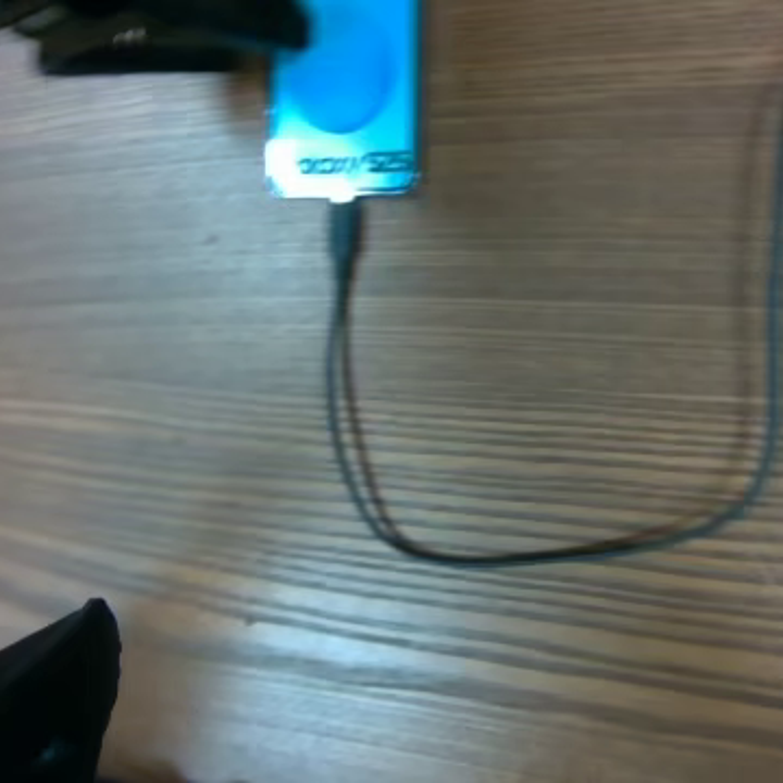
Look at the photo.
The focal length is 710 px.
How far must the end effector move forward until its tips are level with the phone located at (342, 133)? Approx. 24.8cm.
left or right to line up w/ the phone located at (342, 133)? Easy: left.
